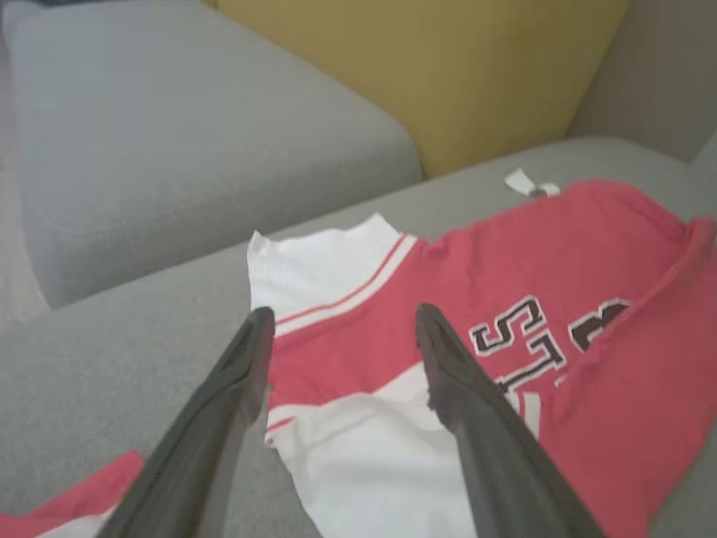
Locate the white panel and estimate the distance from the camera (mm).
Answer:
(373, 463), 188 mm

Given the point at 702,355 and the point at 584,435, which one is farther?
the point at 702,355

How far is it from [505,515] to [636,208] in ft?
1.380

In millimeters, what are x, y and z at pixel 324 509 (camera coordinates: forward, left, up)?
(176, 17, -121)

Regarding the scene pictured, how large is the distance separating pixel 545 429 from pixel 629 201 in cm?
29.1

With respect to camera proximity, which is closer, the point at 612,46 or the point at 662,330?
the point at 662,330

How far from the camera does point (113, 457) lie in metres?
0.186

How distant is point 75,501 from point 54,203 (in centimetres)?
36.1

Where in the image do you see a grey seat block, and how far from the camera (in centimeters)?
[178,127], 48.5 centimeters

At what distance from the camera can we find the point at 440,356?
3.33 inches

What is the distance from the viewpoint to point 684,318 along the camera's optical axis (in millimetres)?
277

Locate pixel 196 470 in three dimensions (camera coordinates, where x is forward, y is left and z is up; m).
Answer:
(0.058, 0.027, -0.034)

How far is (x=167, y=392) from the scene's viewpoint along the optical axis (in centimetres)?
21.6

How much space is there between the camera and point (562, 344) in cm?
25.7

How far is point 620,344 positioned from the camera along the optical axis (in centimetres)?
25.7

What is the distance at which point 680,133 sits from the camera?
62.0 centimetres

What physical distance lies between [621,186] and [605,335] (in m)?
0.216

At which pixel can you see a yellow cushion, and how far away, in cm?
(425, 66), 59.1 cm

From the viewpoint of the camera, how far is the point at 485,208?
0.392 meters

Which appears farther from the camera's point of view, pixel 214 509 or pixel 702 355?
pixel 702 355
